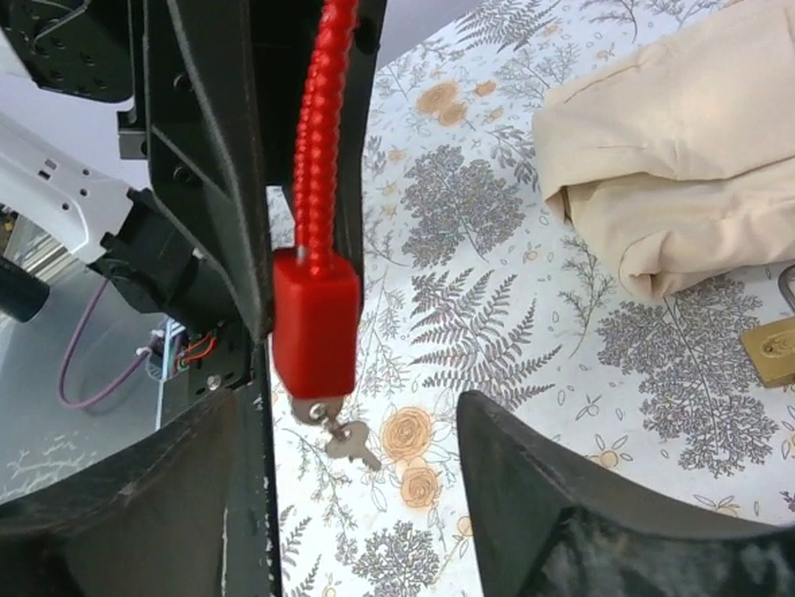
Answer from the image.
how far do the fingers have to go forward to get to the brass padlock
10.1 centimeters
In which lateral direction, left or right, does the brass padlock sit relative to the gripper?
Right
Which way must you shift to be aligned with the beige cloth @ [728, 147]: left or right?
Right
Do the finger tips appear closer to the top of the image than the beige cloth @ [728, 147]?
No
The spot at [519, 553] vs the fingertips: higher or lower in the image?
Lower
